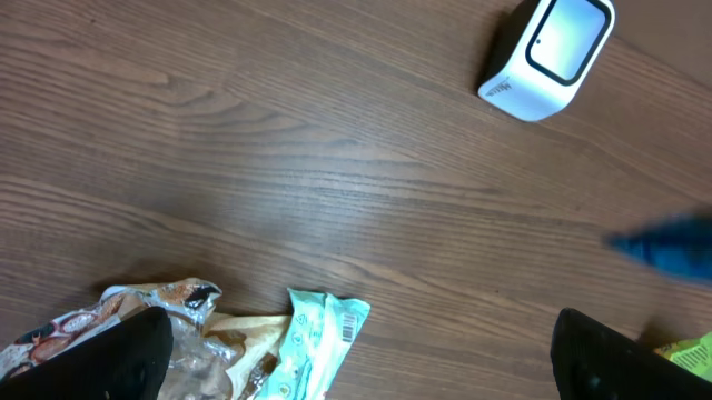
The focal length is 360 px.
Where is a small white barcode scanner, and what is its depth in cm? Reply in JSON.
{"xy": [554, 32], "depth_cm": 36.3}
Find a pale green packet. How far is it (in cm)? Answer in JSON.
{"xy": [327, 318], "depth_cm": 32.6}
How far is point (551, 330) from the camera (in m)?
0.088
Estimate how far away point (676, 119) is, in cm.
52.2
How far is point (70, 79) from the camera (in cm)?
30.7
